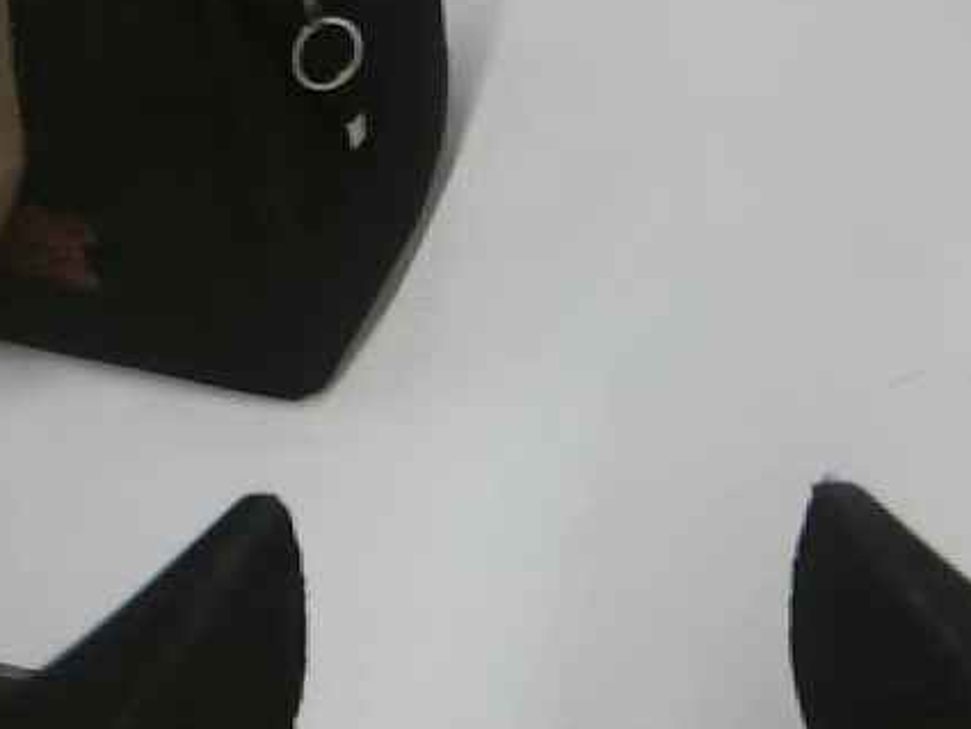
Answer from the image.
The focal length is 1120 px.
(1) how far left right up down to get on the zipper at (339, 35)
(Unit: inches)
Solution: left 2.4 inches; up 0.7 inches
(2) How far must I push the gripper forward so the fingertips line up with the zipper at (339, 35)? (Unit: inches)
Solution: about 10.2 inches
